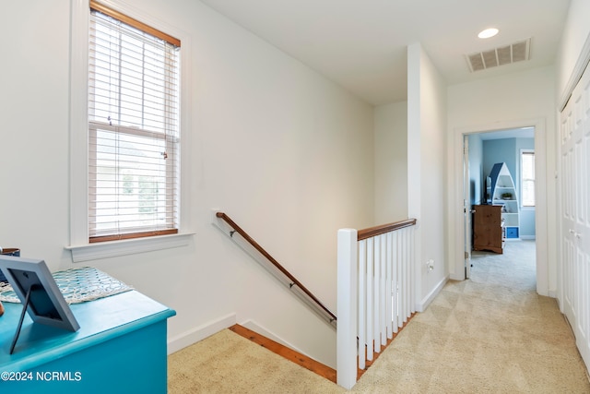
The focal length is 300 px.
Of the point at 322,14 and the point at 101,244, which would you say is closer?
the point at 101,244

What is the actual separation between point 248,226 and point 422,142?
6.03ft

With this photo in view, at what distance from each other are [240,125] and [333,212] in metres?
1.79

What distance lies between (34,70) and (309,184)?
2.46 metres

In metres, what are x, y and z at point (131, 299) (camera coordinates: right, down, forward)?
(-0.62, 0.38, 1.13)

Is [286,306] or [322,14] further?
[286,306]

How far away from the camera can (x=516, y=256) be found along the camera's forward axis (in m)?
5.39

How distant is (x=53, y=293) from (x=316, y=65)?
3251 mm

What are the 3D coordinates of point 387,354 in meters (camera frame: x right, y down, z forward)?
(0.64, 1.09, 2.08)

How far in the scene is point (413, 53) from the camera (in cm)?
292

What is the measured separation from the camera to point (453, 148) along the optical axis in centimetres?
390

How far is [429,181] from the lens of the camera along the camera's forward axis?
10.3 ft

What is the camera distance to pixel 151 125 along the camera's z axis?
6.65ft

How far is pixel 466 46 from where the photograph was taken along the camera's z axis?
2.94m

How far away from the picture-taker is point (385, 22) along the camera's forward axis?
2.55 meters

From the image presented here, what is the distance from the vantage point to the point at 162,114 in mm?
2080

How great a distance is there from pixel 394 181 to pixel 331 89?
1.85 meters

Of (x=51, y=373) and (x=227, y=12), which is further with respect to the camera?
(x=227, y=12)

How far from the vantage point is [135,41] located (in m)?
1.93

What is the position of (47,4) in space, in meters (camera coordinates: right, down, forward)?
(-1.27, -0.99, 1.54)

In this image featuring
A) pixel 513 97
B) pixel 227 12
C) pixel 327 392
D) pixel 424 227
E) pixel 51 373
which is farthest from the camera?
pixel 513 97

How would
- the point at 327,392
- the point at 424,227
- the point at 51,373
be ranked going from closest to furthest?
the point at 51,373
the point at 327,392
the point at 424,227

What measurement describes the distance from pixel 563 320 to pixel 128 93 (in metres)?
3.87
